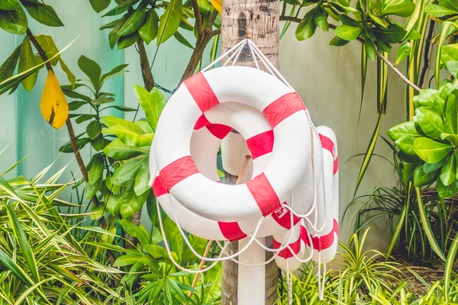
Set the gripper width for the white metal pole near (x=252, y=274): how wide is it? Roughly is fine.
roughly 12 cm

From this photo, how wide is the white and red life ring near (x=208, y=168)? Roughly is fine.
roughly 67 cm

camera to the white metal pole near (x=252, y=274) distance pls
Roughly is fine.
roughly 299 cm

